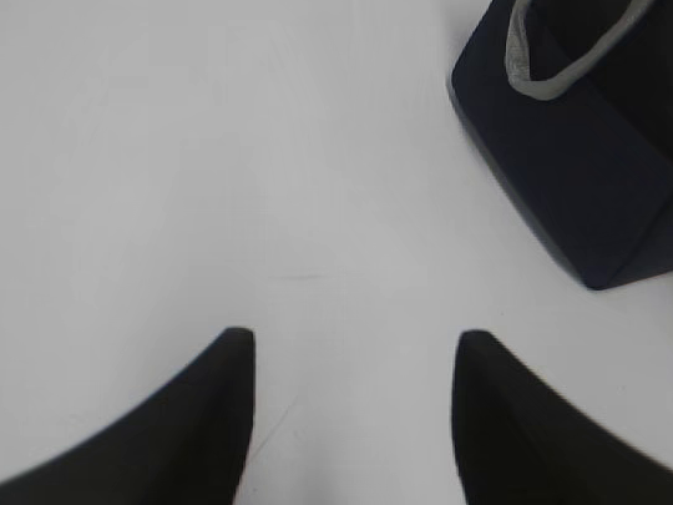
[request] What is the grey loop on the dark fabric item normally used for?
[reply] Carrying or lifting it
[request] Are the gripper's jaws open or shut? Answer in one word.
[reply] Open
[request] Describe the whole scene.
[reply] The camera looks down on a mostly bare white surface with a few faint marks. A dark navy fabric bag or bin with a pale grey strap is partly in view at the top right. Two black gripper fingers reach in from the bottom edge with a gap between them.
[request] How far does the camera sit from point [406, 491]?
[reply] Approx. 34.7 centimetres
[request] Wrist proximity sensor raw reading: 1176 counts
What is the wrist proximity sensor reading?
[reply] The wrist proximity sensor reads 1176 counts.
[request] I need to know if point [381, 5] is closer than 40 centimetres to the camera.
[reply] No
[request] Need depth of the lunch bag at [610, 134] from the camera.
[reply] Approx. 36.7 centimetres
